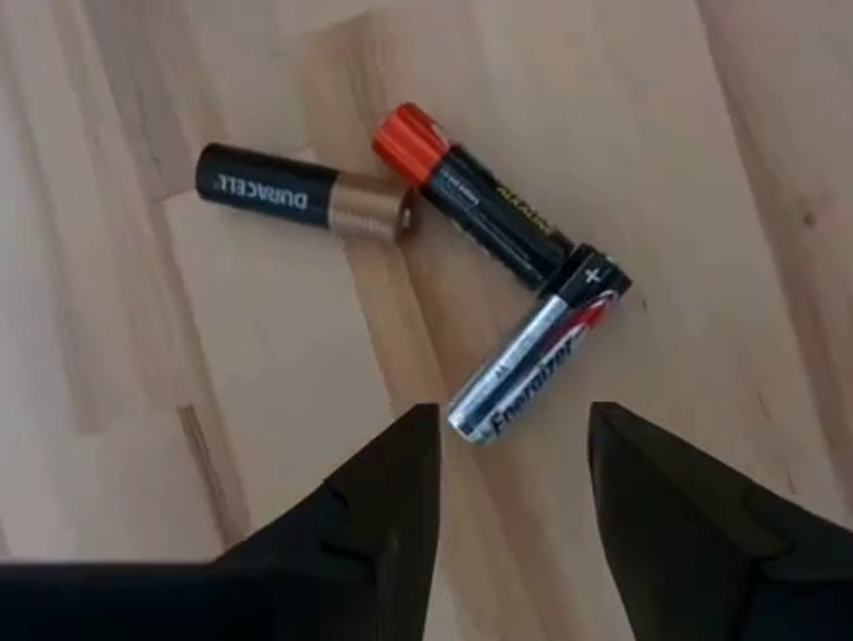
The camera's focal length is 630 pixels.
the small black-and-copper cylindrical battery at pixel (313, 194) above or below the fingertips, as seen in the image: above
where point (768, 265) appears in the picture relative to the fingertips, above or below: above
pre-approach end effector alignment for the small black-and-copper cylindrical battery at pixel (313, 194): 4 centimeters left, then 4 centimeters up
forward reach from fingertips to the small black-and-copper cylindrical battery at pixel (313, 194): 4 centimeters
